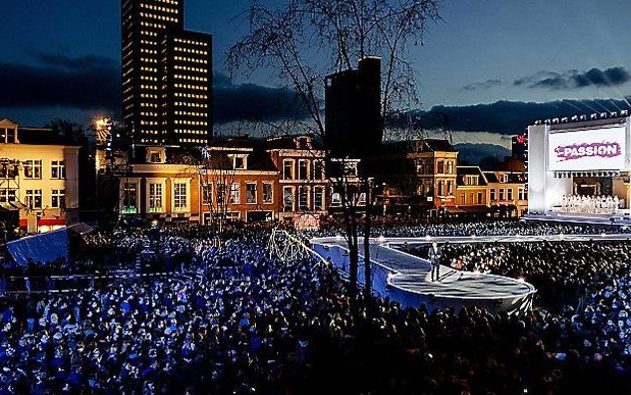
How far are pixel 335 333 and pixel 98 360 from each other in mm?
4864

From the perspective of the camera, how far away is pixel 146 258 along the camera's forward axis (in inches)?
916

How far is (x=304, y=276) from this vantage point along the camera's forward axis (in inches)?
727

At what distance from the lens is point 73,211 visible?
153 ft

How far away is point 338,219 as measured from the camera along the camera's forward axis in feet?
166

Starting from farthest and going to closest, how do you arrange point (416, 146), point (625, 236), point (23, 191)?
point (23, 191)
point (625, 236)
point (416, 146)

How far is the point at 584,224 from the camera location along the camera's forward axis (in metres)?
50.6

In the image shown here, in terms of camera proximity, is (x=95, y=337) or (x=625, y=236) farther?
(x=625, y=236)

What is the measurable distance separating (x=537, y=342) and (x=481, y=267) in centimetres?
1276

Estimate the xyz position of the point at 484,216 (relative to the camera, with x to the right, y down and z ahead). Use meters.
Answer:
(18.38, 2.02, 61.91)

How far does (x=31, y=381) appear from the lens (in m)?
8.75

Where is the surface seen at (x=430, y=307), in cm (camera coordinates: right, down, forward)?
(335, 325, 1665)

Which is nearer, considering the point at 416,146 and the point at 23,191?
the point at 416,146

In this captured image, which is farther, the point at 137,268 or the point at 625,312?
the point at 137,268

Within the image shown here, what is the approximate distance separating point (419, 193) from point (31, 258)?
52.1m

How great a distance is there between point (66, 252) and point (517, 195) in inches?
2637

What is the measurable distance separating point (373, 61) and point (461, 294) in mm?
8408

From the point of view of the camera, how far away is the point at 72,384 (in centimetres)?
862

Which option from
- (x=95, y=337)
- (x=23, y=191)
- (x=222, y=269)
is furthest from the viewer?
(x=23, y=191)

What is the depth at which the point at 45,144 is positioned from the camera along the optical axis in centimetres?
4502

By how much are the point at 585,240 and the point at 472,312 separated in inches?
937

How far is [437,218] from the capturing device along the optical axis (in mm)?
54675

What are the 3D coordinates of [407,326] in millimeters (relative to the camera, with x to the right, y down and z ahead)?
(1956, 2805, 12235)
